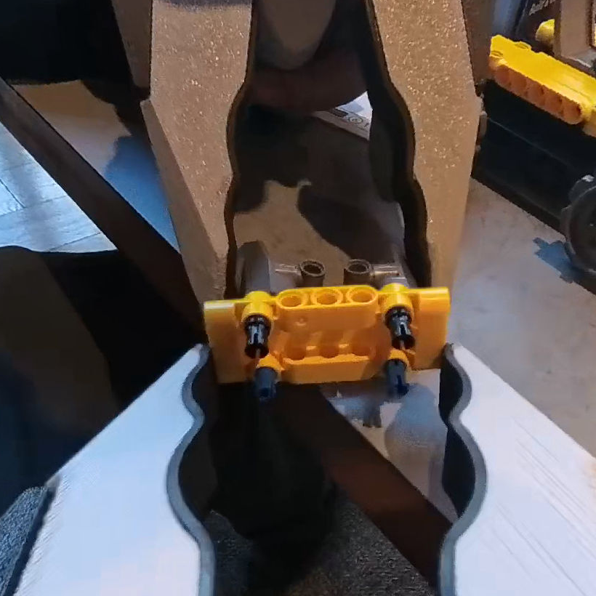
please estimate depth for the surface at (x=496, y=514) 8.0 cm.
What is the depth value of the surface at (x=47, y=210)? 139.7 cm.
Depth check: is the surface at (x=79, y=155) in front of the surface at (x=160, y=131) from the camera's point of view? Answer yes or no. No.
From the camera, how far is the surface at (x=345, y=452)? 15.6 cm.
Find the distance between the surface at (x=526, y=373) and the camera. 17.0 cm.
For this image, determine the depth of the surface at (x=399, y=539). 14.8 cm.
